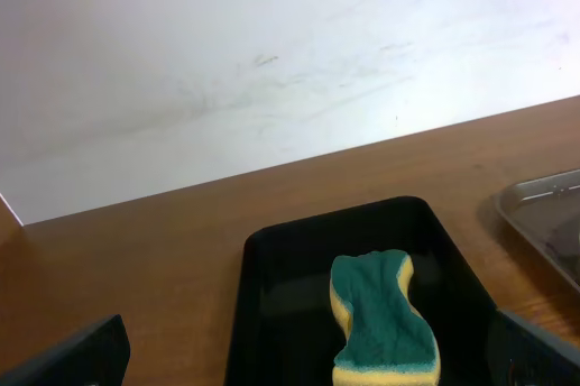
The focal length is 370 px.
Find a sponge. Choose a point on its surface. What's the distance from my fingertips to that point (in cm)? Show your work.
Where the fingertips would meet: at (305, 332), depth ≈ 9.5 cm
Sponge: at (387, 364), depth ≈ 23.0 cm
Ahead = object depth − fingertip depth = 23.0 − 9.5 = 13.5 cm
Right of the fingertips ≈ 5.0 cm
Down from the fingertips ≈ 6.8 cm
Total distance = √(ahead² + right² + down²) = √(13.5² + 5.0² + 6.8²) = 15.9 cm
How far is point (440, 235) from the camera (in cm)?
32.4
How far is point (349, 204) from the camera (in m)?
0.47
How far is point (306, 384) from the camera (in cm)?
27.0
